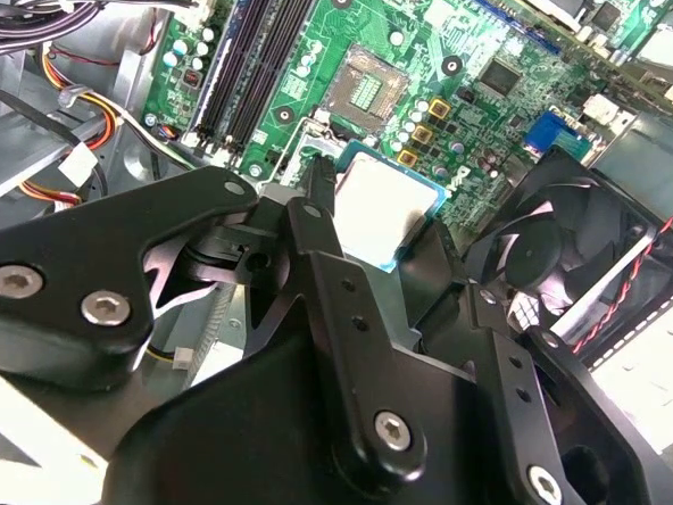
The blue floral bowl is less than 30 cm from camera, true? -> Blue floral bowl not visible.
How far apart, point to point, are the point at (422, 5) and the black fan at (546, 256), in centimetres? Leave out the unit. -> 15.4
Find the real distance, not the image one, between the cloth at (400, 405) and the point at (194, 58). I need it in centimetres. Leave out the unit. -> Not in the image.
